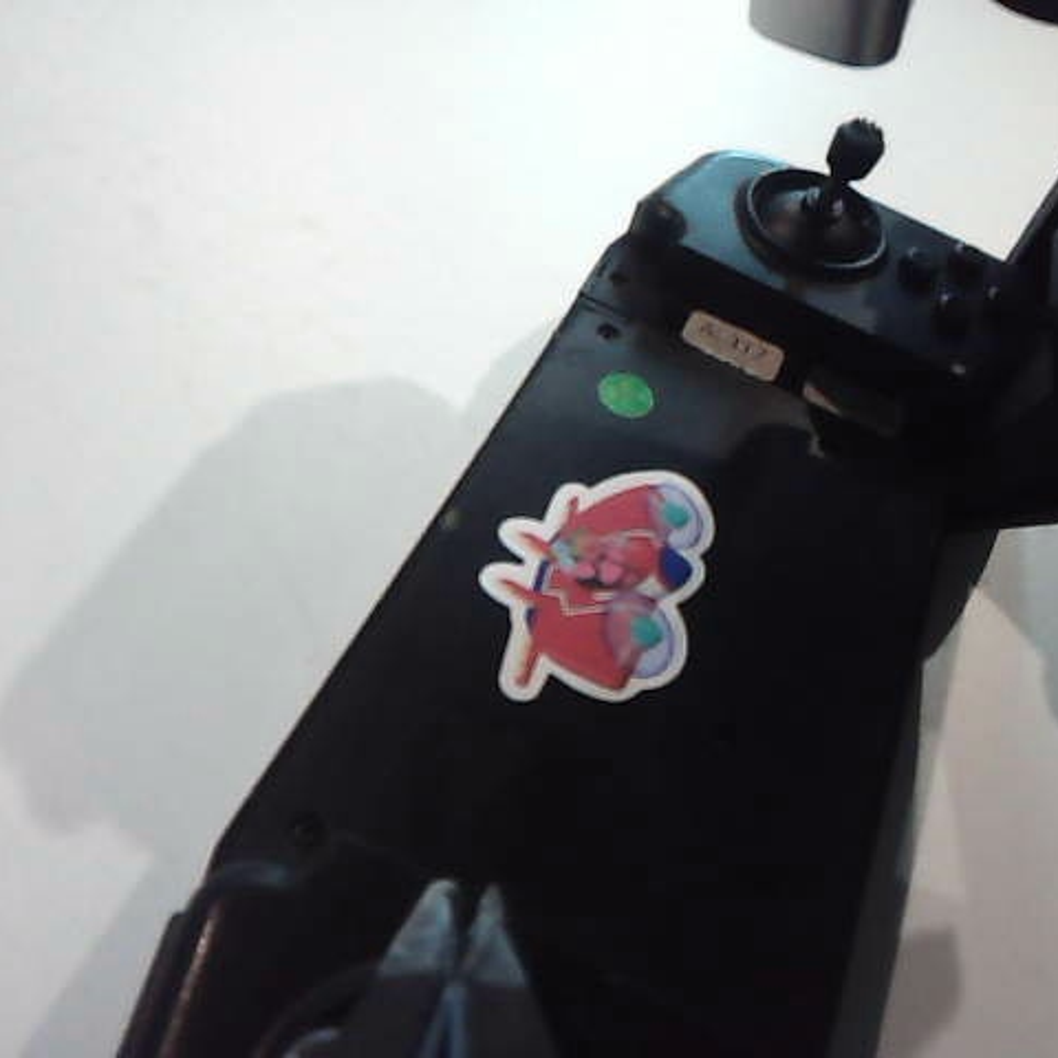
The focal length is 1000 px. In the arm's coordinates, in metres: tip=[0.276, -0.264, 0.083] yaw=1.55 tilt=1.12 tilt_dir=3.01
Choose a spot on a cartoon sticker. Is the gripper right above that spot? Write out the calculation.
Cartoon sticker: at (602, 578)
Spot straight below the gripper: (400, 1029)
Error right in the image ≈ 0.022 m
Error up in the image ≈ 0.060 m
Image right, in the arm's axes = (cos(yaw), sin(yaw)) = (cos(1.55), sin(1.55)) = (0.021, 1.000)
Image up, in the arm's axes = (-sin(yaw), cos(yaw)) = (-1.000, 0.021)
Move = error right · image right + error up · image up = 0.022 · (0.021, 1.000) + 0.060 · (-1.000, 0.021) = (-0.060, 0.023) m
New position = tip + move = (0.276, -0.264) + (-0.060, 0.023) = (0.216, -0.241) m
Distance to move = √((-0.060)² + 0.023²) = 0.064 m
Lined up (within 0.02 m)? 0.064 ≥ 0.02, so no
